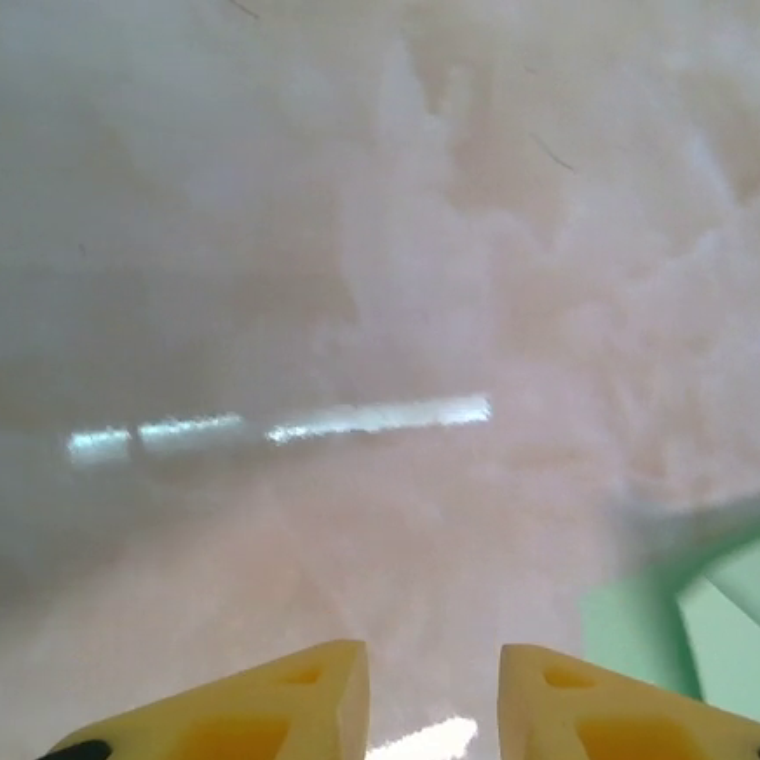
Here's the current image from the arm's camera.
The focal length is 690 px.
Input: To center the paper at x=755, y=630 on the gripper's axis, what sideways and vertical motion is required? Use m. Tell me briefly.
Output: Go 0.092 m to the right and 0.067 m down.
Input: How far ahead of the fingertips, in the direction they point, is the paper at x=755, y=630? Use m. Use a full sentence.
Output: In the gripper's forward direction, the gap from the tips to the paper at x=755, y=630 measures 0.082 m.
